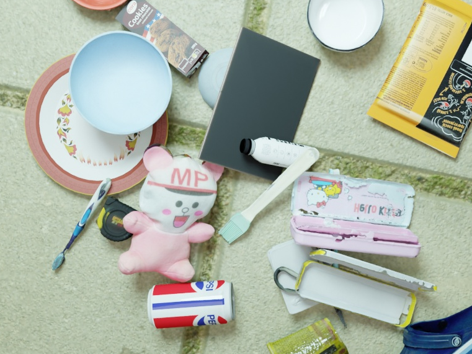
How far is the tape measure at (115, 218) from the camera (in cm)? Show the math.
Opposite edges: (125, 204), (108, 239)
Actual size across the line of sight ≈ 6.4 cm
Apparent size = √((125 − 108)² + (239 − 204)²) = 39 px
Focal length ≈ 570 px
Distance = focal length × actual size ÷ apparent size = 570 × 6.4 ÷ 39 = 93.5 cm
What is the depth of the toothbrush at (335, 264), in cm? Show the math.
Opposite edges: (334, 168), (334, 267)
Actual size across the line of sight ≈ 16.1 cm
Apparent size = 267 − 168 = 99 px
Distance = focal length × actual size ÷ apparent size = 570 × 16.1 ÷ 99 = 92.7 cm
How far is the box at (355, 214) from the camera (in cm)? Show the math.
Opposite edges: (291, 204), (411, 216)
Actual size across the line of sight ≈ 18.8 cm
Apparent size = √((411 − 291)² + (216 − 204)²) = 121 px
Distance = focal length × actual size ÷ apparent size = 570 × 18.8 ÷ 121 = 88.6 cm
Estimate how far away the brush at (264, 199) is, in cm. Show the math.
Opposite edges: (224, 240), (316, 148)
Actual size across the line of sight ≈ 20.5 cm
Apparent size = √((316 − 224)² + (240 − 148)²) = 130 px
Distance = focal length × actual size ÷ apparent size = 570 × 20.5 ÷ 130 = 89.9 cm
